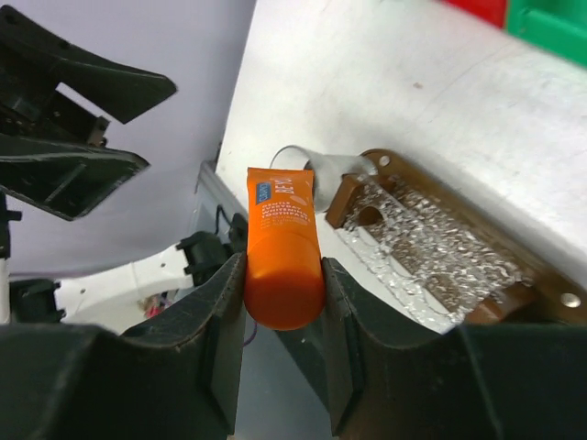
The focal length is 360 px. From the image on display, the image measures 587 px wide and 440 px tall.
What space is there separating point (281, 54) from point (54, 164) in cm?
46.5

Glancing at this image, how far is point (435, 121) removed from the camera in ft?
1.30

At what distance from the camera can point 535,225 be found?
12.94 inches

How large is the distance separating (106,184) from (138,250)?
746mm

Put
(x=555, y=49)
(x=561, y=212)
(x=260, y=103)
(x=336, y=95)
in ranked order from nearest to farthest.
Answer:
(x=555, y=49)
(x=561, y=212)
(x=336, y=95)
(x=260, y=103)

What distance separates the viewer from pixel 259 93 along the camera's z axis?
661mm

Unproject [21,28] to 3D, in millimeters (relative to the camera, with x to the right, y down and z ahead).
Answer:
(-178, -125, 235)

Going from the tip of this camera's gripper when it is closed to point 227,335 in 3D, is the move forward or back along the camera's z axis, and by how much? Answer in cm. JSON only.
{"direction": "back", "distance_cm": 5.0}

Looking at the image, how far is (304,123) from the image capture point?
0.57m

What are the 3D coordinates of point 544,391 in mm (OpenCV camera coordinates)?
(21, 14, 30)

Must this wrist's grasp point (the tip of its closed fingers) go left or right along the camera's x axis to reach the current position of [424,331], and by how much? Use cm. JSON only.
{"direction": "right", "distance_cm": 3.0}

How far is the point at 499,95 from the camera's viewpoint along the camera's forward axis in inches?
13.53

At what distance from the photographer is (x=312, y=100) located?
1.805 ft

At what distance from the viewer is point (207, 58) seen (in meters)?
0.72

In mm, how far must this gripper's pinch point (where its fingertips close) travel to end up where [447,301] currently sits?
210

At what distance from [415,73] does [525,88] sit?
120mm

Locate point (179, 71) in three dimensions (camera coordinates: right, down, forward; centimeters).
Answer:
(-22.2, -29.0, 70.9)

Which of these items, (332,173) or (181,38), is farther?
(181,38)

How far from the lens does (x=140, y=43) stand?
0.64m

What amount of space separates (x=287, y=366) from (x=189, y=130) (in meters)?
0.53

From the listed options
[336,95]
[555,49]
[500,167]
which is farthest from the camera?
[336,95]

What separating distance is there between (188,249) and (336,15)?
421 mm

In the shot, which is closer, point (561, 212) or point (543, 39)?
point (543, 39)

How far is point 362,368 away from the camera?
68 mm

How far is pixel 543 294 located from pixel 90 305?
56.8 centimetres

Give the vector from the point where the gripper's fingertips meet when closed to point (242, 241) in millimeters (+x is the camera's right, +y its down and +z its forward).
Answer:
(-94, 27, 568)

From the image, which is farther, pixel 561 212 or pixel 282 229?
pixel 561 212
